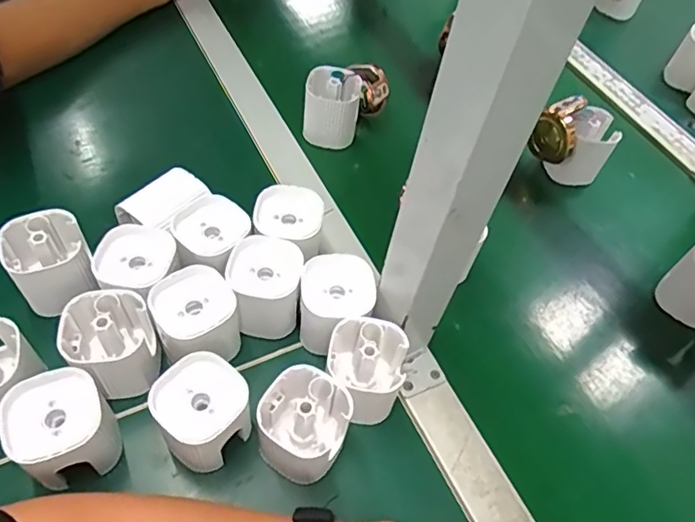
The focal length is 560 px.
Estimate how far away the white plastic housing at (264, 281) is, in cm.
43.1
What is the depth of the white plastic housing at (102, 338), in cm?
39.2
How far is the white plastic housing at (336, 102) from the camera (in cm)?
57.1
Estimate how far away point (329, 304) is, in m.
0.397
